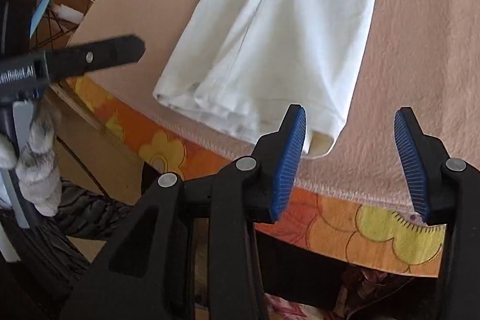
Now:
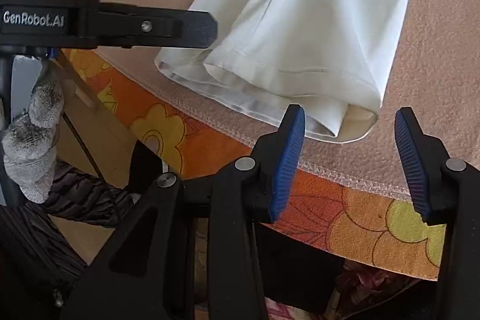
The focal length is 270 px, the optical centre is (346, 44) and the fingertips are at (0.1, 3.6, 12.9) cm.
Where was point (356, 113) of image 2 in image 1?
[321, 135]
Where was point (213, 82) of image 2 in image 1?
[204, 110]
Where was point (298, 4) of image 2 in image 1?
[270, 34]
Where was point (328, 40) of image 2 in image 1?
[294, 70]
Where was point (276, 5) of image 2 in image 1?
[250, 40]
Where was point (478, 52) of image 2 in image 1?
[439, 66]
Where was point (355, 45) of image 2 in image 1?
[318, 74]
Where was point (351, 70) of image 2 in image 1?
[312, 99]
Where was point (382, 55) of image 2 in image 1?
[343, 80]
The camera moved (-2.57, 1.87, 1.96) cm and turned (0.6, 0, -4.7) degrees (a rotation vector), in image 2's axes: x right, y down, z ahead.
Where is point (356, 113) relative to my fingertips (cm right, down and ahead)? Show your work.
Same point in image 1: (321, 135)
Lens distortion: small
Without the rotation = (321, 135) rotated by (-0.6, 0, 4.7) degrees = (313, 136)
Shift in x = 313 - 356 = -43 px
Pixels from centre = 313 - 346 = -33 px
Depth = (focal length · move right - pixels from centre · move ahead) / shift = (270 · (-2.57) - (-33) · 1.96) / (-43) = (-693.9 - (-64.68)) / (-43) = -629.22 / (-43) = 14.6 cm
Right of the camera = (x - centre x) · depth / focal length = (356 - 346) · 14.6 / 270 = 0.5 cm
Down from the camera = (y - centre y) · depth / focal length = (113 - 44) · 14.6 / 270 = 3.7 cm
From the fingertips = (right, down, depth) - fingertips = (0.5, 3.7, 14.6) - (0.1, 3.6, 12.9) = (0.4, 0.1, 1.7) cm
Between the fingers? no
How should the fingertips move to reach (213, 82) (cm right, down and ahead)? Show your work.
Same point in image 1: (204, 110)
Lens distortion: too large to triangulate
Estimated depth ≈ 16.2 cm
Right of the camera ≈ -8.8 cm
Down from the camera ≈ 2.5 cm
From the fingertips = (right, down, depth) - fingertips = (-8.8, 2.5, 16.2) - (0.1, 3.6, 12.9) = (-8.9, -1.1, 3.3) cm
Between the fingers? no
